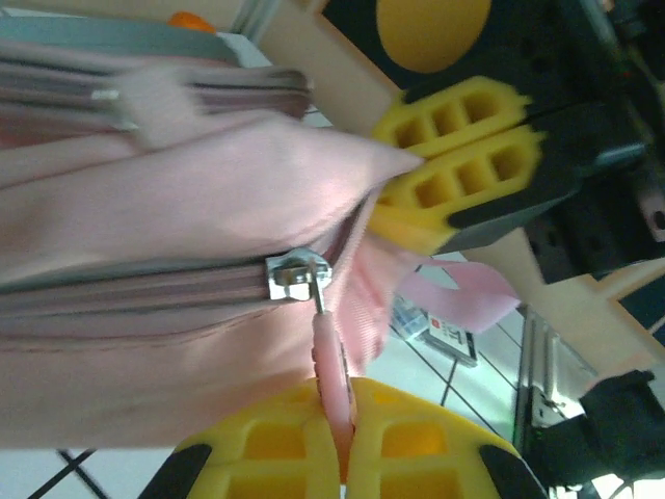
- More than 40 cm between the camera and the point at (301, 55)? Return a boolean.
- true
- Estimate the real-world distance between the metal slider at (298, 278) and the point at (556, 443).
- approximately 46.6 cm
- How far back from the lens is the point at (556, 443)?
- approximately 43.8 cm
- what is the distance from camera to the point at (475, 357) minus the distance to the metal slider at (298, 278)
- approximately 40.4 cm
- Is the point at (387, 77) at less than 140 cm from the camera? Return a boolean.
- true
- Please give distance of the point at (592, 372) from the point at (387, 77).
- approximately 62.6 cm
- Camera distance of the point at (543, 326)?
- approximately 71.4 cm
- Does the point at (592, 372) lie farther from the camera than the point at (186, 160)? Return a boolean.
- true
